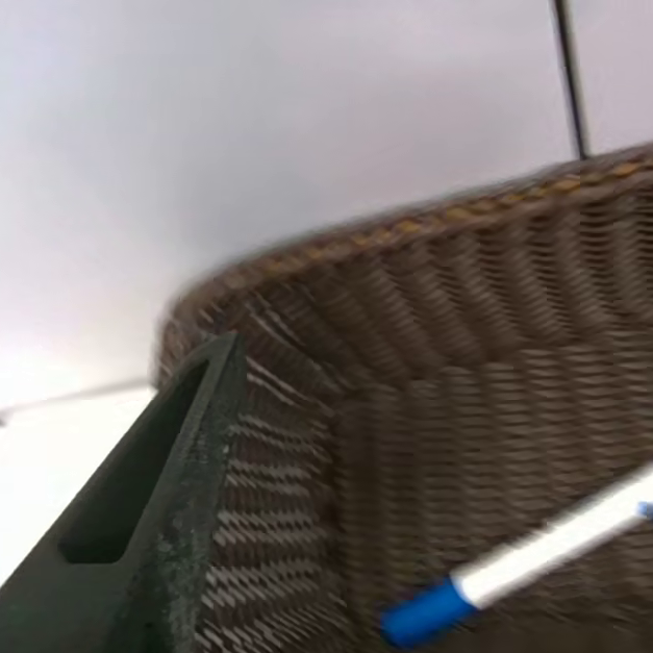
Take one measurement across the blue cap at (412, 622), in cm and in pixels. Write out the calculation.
True size ≈ 4.0 cm
Edges: (385, 637), (461, 597)
Size in pixels = sqrt((461 - 385)^2 + (637 - 597)^2) = 86 px
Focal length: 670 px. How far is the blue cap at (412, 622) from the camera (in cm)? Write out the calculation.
Distance from the camera = focal length * true size / size in pixels = 670 * 4.0 / 86 = 31.2 cm
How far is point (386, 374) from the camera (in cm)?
35.1
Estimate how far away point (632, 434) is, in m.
0.312
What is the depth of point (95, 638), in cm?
6.7
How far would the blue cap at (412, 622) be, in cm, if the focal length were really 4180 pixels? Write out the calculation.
Distance from the camera = focal length * true size / size in pixels = 4180 * 4.0 / 86 = 194.4 cm
